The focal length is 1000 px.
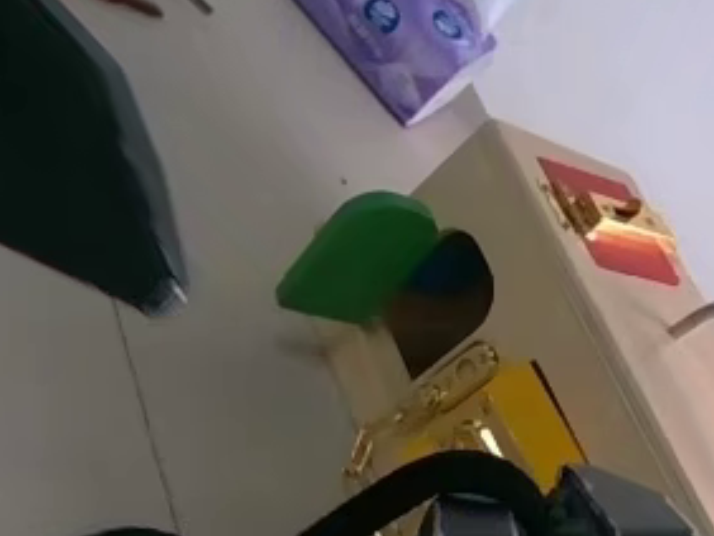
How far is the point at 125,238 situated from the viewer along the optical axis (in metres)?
0.14

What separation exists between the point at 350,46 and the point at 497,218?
28.3cm

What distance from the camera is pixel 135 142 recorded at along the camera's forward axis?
5.47 inches

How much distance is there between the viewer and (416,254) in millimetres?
422

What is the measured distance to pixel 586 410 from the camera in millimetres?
361

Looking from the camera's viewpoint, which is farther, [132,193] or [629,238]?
[629,238]

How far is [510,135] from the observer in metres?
0.42

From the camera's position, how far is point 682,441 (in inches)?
13.97

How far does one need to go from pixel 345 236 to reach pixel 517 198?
0.232ft

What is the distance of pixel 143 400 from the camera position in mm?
373

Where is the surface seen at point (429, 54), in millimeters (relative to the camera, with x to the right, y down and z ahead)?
(46, -131, 637)

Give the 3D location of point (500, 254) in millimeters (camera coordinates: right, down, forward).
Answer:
(58, -5, 402)

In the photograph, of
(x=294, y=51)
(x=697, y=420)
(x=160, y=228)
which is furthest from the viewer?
(x=294, y=51)

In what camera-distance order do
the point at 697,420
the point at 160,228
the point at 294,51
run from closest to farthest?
the point at 160,228, the point at 697,420, the point at 294,51

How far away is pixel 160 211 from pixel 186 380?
0.27 meters

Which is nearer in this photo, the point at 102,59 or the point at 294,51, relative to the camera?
the point at 102,59

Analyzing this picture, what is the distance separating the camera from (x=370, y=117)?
0.66 m

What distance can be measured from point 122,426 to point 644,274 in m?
0.23

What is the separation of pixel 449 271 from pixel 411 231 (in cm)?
2.4

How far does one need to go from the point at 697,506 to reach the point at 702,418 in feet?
0.18

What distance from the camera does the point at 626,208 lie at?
1.476ft

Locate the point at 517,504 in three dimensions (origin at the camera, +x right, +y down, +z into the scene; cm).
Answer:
(1.4, 2.1, 8.5)
